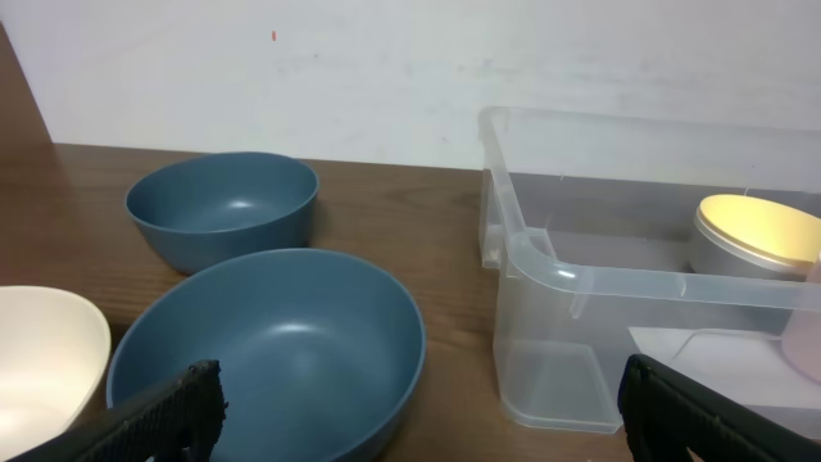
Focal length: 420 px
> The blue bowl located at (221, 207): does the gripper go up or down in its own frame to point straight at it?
It's down in the gripper's frame.
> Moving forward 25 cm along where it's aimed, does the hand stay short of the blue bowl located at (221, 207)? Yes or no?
yes
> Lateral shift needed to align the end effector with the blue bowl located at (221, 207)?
Probably 21.4 cm to the left.
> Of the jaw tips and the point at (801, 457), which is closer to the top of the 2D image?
The jaw tips are closer to the top edge than the point at (801, 457).
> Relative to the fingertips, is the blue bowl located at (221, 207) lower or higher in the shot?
The blue bowl located at (221, 207) is higher in the shot.
